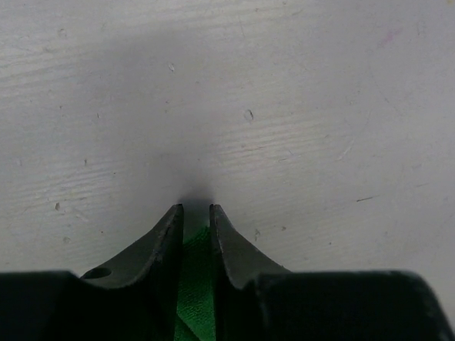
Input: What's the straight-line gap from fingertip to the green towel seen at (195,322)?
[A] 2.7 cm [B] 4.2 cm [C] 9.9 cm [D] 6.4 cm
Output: D
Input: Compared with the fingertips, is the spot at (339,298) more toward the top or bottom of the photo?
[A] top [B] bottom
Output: B
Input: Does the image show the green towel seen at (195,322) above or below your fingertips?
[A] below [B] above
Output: A
